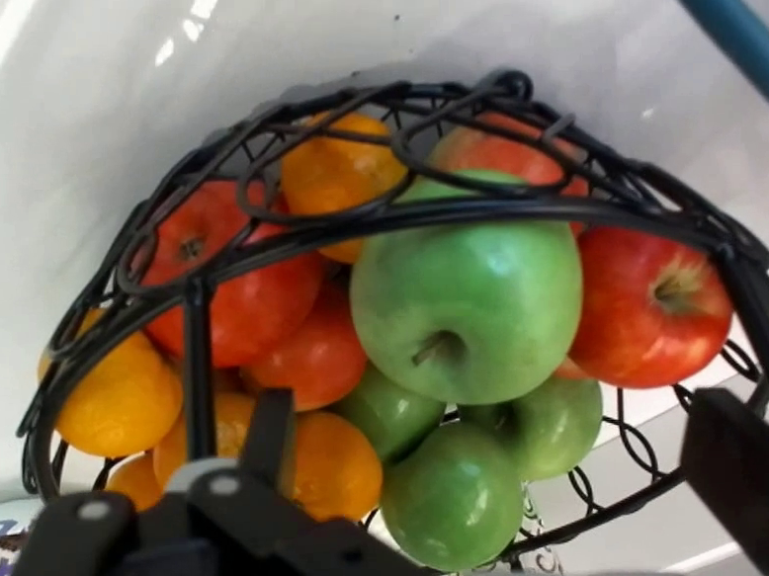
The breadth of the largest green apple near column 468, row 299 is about 2.6 inches.
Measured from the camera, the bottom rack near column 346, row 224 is 7.4 inches away.
